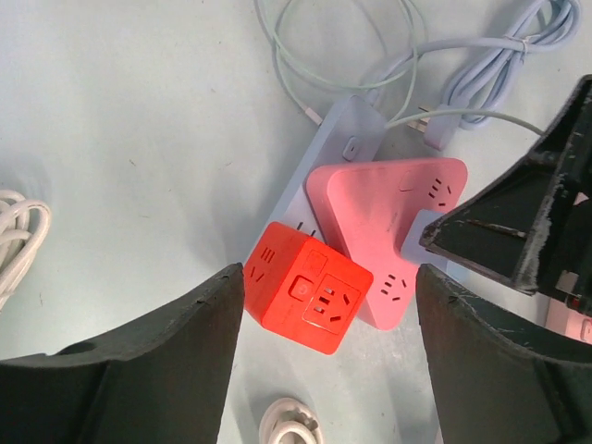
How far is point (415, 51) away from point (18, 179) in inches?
12.91

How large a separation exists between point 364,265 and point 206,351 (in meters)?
0.20

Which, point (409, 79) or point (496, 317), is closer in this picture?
point (496, 317)

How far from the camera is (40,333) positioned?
30.1cm

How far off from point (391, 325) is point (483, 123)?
19.5 cm

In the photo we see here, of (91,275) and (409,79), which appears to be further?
(409,79)

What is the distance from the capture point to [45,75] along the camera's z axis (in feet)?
1.00

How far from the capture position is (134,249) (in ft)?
1.02

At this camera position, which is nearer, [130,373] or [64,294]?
[130,373]

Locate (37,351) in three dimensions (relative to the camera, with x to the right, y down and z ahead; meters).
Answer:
(-0.184, 0.092, 0.301)

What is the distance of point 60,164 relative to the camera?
0.30m

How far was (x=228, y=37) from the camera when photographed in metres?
0.32

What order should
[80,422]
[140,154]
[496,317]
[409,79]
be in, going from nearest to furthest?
[80,422] → [496,317] → [140,154] → [409,79]

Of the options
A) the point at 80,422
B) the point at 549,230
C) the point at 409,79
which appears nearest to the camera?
the point at 80,422

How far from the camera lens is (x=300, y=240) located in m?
0.24

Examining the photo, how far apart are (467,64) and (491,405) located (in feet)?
1.15

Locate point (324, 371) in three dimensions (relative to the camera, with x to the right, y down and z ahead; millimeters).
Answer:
(24, 124, 330)

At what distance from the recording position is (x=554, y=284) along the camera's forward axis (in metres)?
0.17

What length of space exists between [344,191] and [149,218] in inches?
5.91

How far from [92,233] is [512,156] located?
0.36m

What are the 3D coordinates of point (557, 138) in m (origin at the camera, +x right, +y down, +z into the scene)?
(0.122, -0.039, 0.174)

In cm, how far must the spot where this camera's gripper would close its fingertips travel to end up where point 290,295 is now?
9.2

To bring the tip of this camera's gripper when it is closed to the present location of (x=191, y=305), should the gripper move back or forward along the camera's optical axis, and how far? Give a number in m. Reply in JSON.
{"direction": "back", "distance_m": 0.044}

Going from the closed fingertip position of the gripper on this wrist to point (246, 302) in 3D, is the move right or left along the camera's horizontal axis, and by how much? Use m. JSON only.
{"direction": "left", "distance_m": 0.043}

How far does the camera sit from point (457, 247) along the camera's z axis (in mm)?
213

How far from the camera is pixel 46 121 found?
30.4 cm

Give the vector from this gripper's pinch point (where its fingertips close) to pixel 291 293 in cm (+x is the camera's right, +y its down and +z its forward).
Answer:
(-1.5, 2.3, 8.7)
